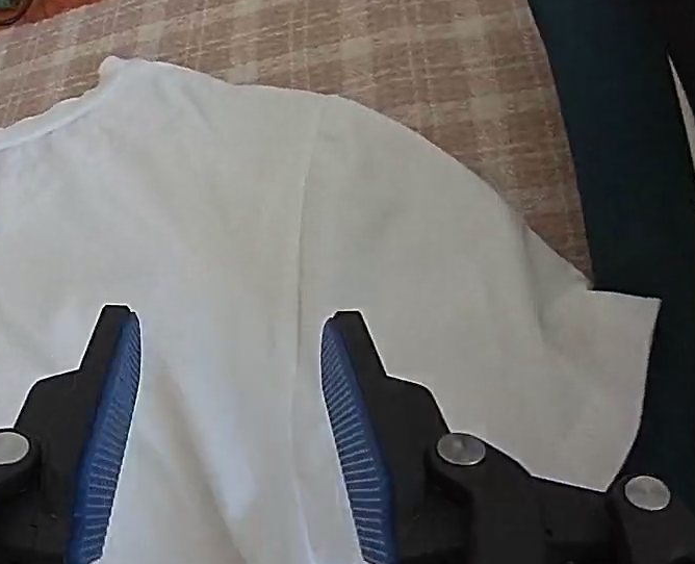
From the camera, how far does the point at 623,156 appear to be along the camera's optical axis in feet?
0.51

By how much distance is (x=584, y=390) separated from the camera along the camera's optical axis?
150 millimetres

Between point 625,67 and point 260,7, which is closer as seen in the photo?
point 625,67

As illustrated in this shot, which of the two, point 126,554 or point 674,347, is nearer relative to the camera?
point 674,347

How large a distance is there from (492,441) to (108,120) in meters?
0.18

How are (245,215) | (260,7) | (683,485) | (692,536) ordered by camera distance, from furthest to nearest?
(260,7), (245,215), (683,485), (692,536)

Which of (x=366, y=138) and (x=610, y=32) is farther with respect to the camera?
(x=366, y=138)

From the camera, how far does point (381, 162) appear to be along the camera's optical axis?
20.5cm

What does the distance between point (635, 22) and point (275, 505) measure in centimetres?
16.8

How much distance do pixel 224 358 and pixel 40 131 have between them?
134 mm

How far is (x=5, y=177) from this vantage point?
241 mm

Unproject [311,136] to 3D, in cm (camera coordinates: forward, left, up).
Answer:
(21.2, 1.2, 4.8)

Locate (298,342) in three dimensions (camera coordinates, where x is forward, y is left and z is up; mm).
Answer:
(197, 15, -19)

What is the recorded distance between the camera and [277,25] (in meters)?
0.24

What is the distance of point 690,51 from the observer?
0.434ft

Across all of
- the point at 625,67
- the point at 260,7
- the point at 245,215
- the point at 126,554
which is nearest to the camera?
the point at 625,67

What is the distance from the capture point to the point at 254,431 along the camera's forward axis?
0.19m

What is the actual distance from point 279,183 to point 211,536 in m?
0.11

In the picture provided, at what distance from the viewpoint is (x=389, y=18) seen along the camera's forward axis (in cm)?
23.2

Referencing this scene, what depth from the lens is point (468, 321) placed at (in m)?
0.19

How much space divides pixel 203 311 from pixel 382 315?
0.06m

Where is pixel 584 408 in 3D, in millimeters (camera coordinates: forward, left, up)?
(149, -58, -32)

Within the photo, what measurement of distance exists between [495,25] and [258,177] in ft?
0.34
